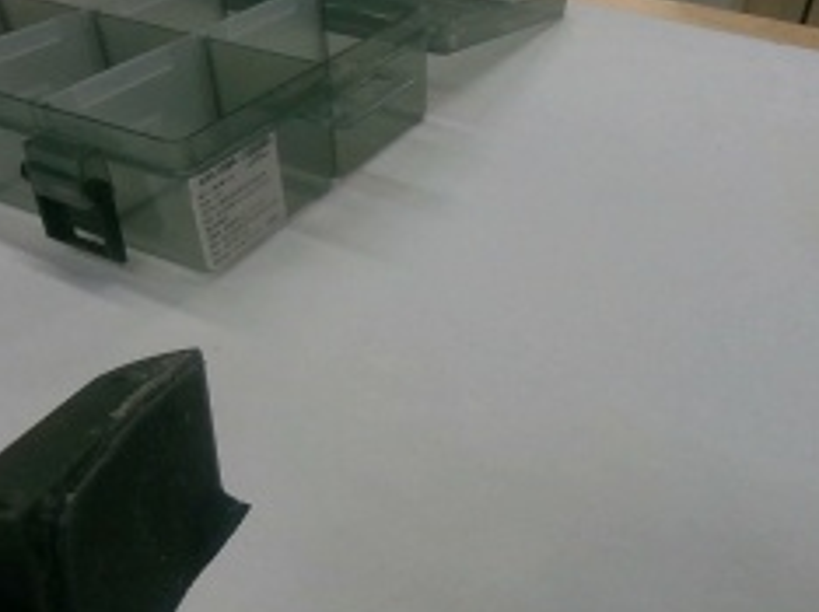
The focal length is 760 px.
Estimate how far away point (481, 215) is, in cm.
24.9
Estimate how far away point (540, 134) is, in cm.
29.1
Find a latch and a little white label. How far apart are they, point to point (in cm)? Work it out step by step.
Latch: pixel (64, 169), depth ≈ 19.9 cm
Little white label: pixel (239, 201), depth ≈ 21.4 cm
Gap in the image plane ≈ 4.2 cm
Depth gap = 21.4 - 19.9 = 1.5 cm
Total distance = sqrt(gap in the image plane^2 + depth gap^2) = sqrt(4.2^2 + 1.5^2) = 4.5 cm
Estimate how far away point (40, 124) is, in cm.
20.1
